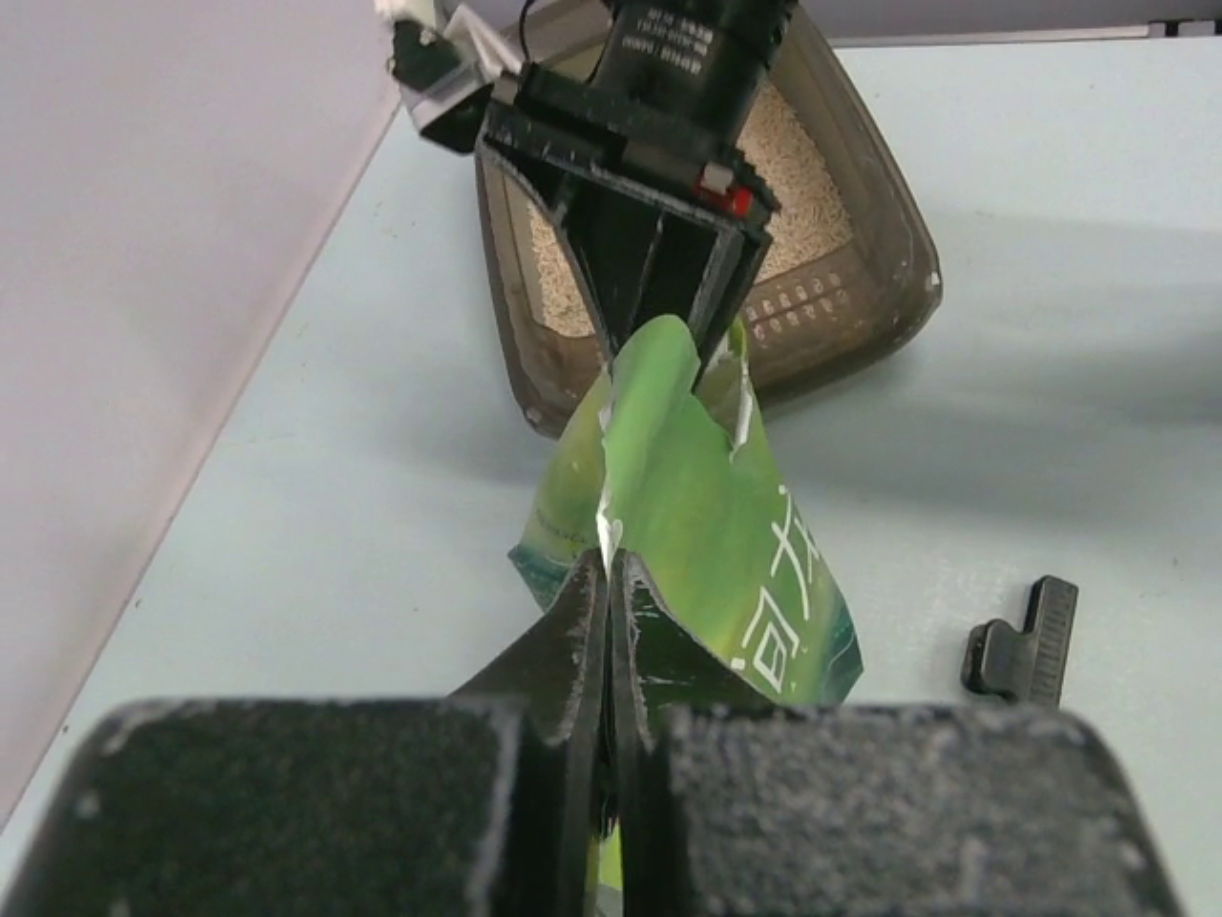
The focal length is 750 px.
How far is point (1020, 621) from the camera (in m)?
0.385
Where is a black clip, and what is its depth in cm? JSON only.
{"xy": [1016, 667], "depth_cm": 36.3}
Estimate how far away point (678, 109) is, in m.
0.255
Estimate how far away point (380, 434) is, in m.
0.554
